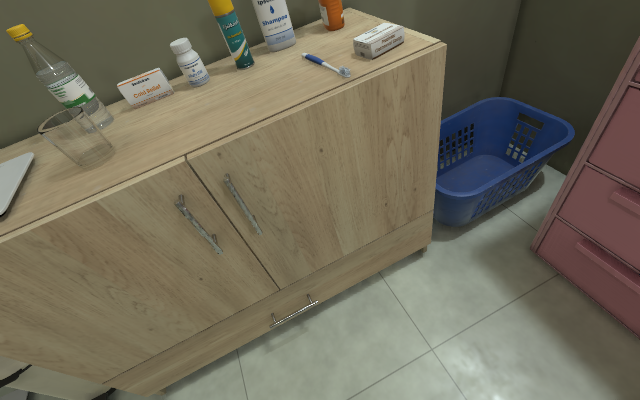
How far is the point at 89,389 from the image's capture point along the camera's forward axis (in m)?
1.012

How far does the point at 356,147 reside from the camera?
0.662 metres

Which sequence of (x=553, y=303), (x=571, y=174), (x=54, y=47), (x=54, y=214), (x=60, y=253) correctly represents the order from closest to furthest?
(x=54, y=214) < (x=60, y=253) < (x=54, y=47) < (x=571, y=174) < (x=553, y=303)

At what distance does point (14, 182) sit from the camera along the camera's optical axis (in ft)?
1.864

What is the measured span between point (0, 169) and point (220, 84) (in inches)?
19.29

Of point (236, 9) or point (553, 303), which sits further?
point (553, 303)

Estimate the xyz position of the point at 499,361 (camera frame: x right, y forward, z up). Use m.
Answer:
(0.536, 0.885, -0.482)

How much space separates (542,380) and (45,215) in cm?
123.7

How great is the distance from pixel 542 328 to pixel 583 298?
17.6cm

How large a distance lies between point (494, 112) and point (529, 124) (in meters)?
0.163

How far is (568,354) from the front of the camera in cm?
85.9

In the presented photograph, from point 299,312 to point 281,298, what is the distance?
74mm

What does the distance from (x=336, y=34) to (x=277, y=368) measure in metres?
1.045

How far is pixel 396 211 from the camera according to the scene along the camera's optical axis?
0.882 metres

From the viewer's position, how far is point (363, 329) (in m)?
1.033

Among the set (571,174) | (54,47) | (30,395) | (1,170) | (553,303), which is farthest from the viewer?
(30,395)

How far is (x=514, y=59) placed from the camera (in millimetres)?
1240

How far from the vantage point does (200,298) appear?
0.767 meters

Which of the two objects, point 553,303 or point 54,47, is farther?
point 553,303

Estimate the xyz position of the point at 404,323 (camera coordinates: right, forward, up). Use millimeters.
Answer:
(289, 1016, -423)

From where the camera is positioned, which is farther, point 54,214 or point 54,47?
point 54,47

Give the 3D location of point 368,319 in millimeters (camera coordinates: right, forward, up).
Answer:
(172, 1052, -424)

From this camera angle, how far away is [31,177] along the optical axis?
1.988 ft
